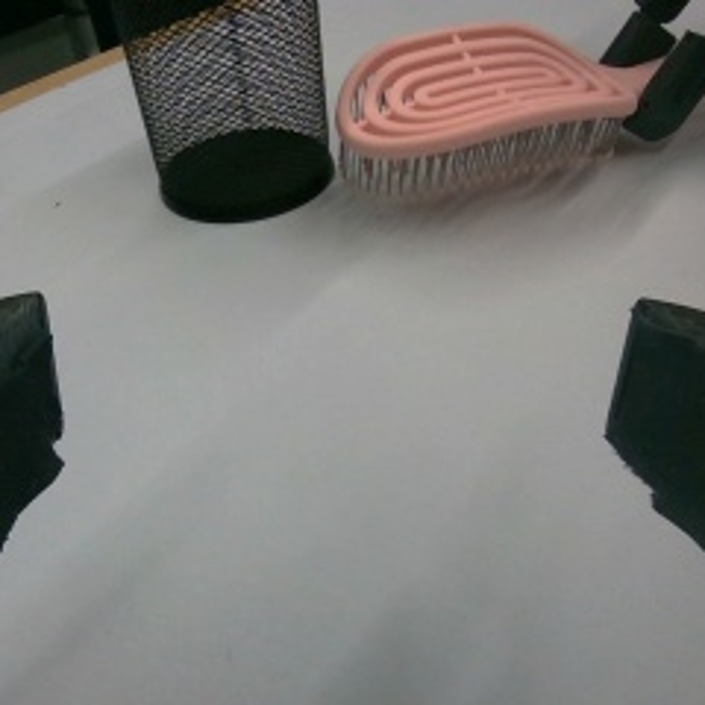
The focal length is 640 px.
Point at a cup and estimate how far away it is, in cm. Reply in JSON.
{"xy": [233, 101], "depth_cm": 24.6}
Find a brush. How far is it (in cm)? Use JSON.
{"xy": [483, 113], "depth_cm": 24.1}
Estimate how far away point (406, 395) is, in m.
0.191
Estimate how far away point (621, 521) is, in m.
0.152
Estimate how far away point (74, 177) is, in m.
0.333
